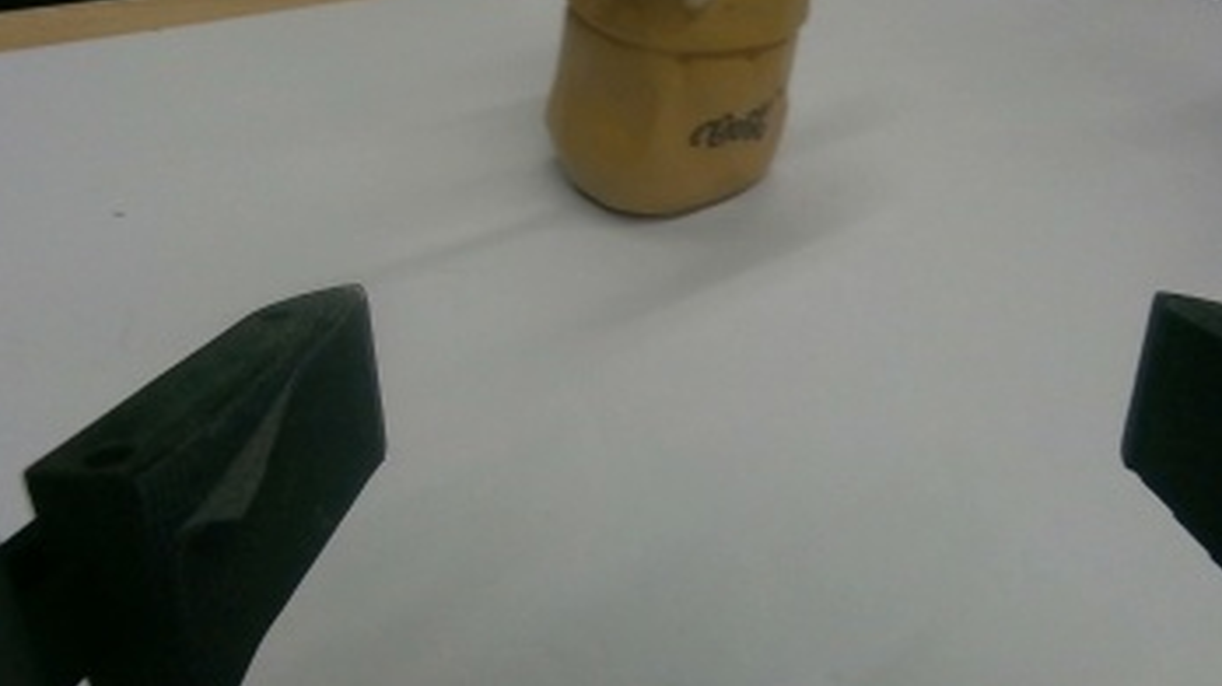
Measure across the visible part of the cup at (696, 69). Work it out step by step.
True size ≈ 7.2 cm
Edges: (562, 50), (784, 82)
Size in pixels = sqrt((784 - 562)^2 + (82 - 50)^2) = 224 px
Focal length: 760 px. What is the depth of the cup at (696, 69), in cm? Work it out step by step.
Depth = focal length * true size / size in pixels = 760 * 7.2 / 224 = 24.4 cm
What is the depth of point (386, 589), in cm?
15.2
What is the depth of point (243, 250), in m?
0.225
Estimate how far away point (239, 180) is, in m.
0.252
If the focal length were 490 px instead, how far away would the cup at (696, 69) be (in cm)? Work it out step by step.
Depth = focal length * true size / size in pixels = 490 * 7.2 / 224 = 15.8 cm
